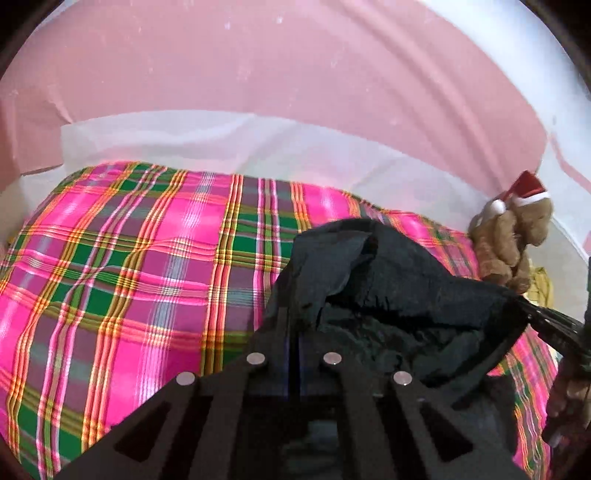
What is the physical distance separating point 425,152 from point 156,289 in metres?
0.673

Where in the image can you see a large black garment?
(399, 292)

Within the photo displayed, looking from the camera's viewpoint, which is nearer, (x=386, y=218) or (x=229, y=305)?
(x=229, y=305)

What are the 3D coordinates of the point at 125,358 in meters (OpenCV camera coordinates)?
(-0.185, 0.117, 0.182)

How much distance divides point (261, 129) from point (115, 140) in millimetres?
388

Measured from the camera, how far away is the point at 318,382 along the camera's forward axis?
2.70 inches

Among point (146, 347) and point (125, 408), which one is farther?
point (146, 347)

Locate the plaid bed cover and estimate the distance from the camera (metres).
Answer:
(122,265), 0.256 metres

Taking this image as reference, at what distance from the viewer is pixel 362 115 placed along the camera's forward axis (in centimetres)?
43.9

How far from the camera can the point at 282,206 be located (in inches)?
17.99

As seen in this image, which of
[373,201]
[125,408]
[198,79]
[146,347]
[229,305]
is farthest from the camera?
[373,201]

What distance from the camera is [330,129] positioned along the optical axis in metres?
0.461

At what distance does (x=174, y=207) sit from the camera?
0.364m

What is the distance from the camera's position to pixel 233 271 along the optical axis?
0.316 metres

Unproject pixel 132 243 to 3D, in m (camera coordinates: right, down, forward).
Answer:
(-0.244, -0.015, 0.285)

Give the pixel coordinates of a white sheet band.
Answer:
(240,147)

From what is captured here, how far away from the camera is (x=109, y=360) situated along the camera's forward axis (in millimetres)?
171

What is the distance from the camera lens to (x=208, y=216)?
374mm

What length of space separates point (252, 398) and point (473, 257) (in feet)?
2.644

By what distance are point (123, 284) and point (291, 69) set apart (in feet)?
1.631
